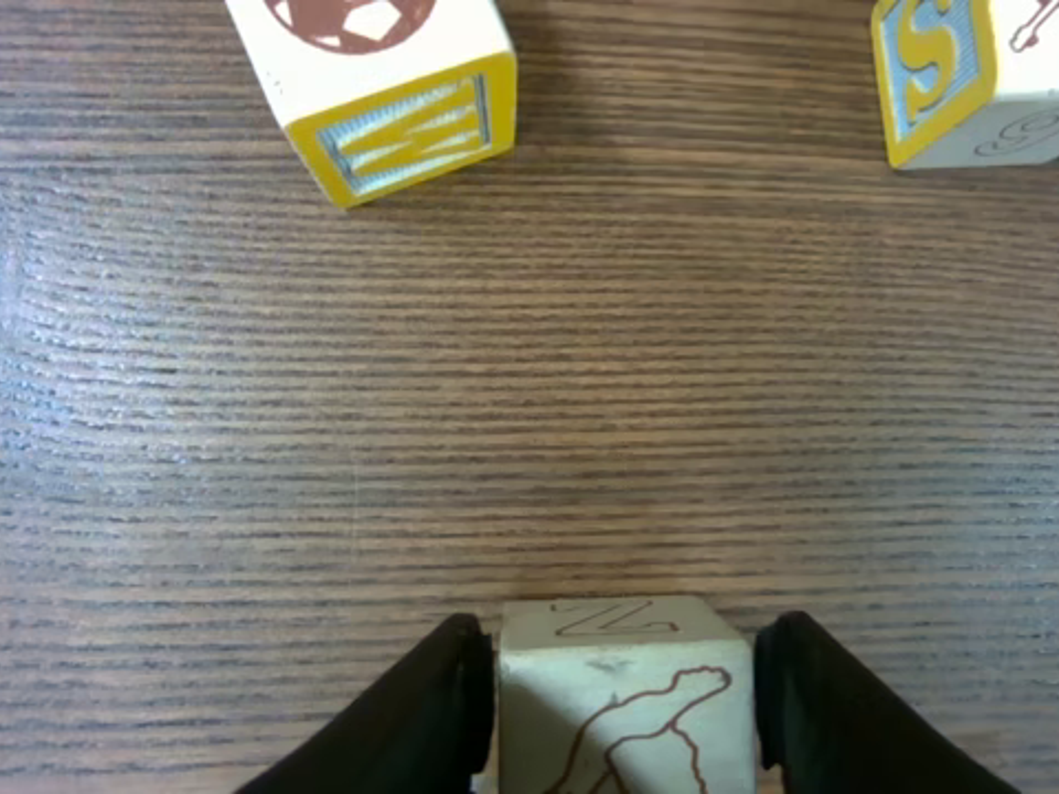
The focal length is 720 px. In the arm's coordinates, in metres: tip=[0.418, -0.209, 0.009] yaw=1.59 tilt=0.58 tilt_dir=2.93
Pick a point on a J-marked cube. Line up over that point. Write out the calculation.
J-marked cube: pixel (625, 669)
Where the gripper would land: (627, 651)
Offset right in the picture ~ -0.002 m
Offset up in the picture ~ 0.001 m
Picture right, in the arm's axes = (cos(yaw), sin(yaw)) = (cos(1.59), sin(1.59)) = (-0.019, 1.000)
Picture up, in the arm's axes = (-sin(yaw), cos(yaw)) = (-1.000, -0.019)
Move = offset right * picture right + offset up * picture up = -0.002 * (-0.019, 1.000) + 0.001 * (-1.000, -0.019) = (-0.001, -0.002) m
New position = tip + move = (0.418, -0.209) + (-0.001, -0.002) = (0.417, -0.211) m
Distance to move = sqrt((-0.001)**2 + (-0.002)**2) = 0.002 m
Lined up already (within 0.02 m)? 0.002 < 0.02, so yes
